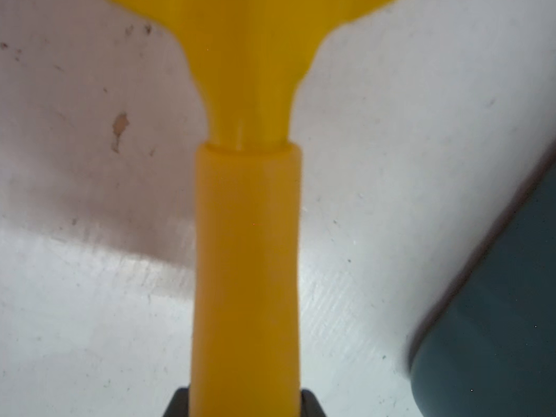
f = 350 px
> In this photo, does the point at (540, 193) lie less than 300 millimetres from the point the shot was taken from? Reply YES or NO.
YES
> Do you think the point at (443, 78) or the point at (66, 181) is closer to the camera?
the point at (66, 181)
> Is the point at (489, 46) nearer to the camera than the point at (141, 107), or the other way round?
the point at (141, 107)
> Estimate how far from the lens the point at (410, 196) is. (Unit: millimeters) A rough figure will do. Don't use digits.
one hundred thirty-eight millimetres
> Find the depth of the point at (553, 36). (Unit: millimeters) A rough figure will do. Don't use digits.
one hundred twenty-nine millimetres
